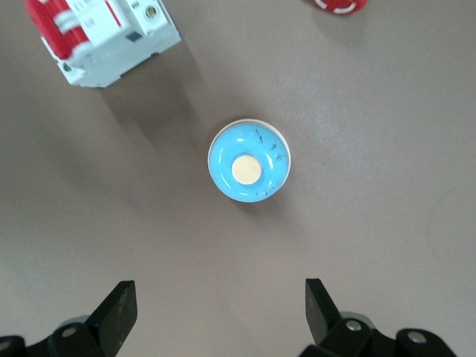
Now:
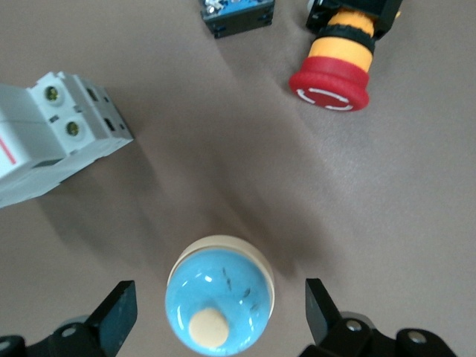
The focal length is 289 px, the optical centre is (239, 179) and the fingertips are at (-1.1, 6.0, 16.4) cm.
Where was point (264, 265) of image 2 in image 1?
[283, 138]
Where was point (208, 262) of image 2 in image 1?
[245, 127]
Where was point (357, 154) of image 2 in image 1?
[355, 53]
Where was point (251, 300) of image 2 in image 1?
[276, 152]
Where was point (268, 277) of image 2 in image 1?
[286, 146]
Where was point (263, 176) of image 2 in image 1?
[283, 71]
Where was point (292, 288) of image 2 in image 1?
[303, 159]
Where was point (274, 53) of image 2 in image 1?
out of view
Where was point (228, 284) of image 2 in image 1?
[260, 139]
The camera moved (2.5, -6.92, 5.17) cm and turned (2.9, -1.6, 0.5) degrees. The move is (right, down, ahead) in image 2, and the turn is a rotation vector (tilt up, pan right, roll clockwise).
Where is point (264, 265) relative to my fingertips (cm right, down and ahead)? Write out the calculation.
Same point in image 1: (283, 138)
Lens distortion: small
With the camera's turn undone = (283, 138) rotated by (-2.9, 1.6, -0.5) degrees = (291, 152)
Shift in y = 152 − 265 = -113 px
Pixels from centre = 152 − 179 = -27 px
Depth = (focal length × move down − pixels from centre × move ahead) ÷ shift = (289 × (-6.92) − (-27) × 5.17) ÷ (-113) = (-1999.88 − (-139.59)) ÷ (-113) = -1860.29 ÷ (-113) = 16.5 cm
Right of the camera = (x − centre x) × depth ÷ focal length = (264 − 239) × 16.5 ÷ 289 = 1.4 cm
Down from the camera = (y − centre y) × depth ÷ focal length = (265 − 179) × 16.5 ÷ 289 = 4.9 cm
From the fingertips = (right, down, depth) − fingertips = (1.4, 4.9, 16.5) − (-1.1, 6.0, 16.4) = (2.5, -1.1, 0.1) cm
Between the fingers? maybe
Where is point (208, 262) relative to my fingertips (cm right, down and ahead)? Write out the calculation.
Same point in image 1: (245, 127)
Lens distortion: small
With the camera's turn undone = (245, 127) rotated by (-2.9, 1.6, -0.5) degrees = (253, 142)
Shift in y = 142 − 262 = -120 px
Pixels from centre = 142 − 179 = -37 px
Depth = (focal length × move down − pixels from centre × move ahead) ÷ shift = (289 × (-6.92) − (-37) × 5.17) ÷ (-120) = (-1999.88 − (-191.29)) ÷ (-120) = -1808.59 ÷ (-120) = 15.1 cm
Right of the camera = (x − centre x) × depth ÷ focal length = (208 − 239) × 15.1 ÷ 289 = -1.6 cm
Down from the camera = (y − centre y) × depth ÷ focal length = (262 − 179) × 15.1 ÷ 289 = 4.3 cm
From the fingertips = (right, down, depth) − fingertips = (-1.6, 4.3, 15.1) − (-1.1, 6.0, 16.4) = (-0.5, -1.7, -1.3) cm
Between the fingers? maybe
